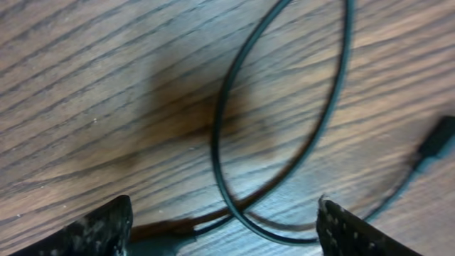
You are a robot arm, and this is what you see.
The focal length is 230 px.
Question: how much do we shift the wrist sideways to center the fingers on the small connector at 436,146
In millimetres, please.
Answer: 118 right

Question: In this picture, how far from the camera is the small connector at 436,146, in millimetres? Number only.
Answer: 128

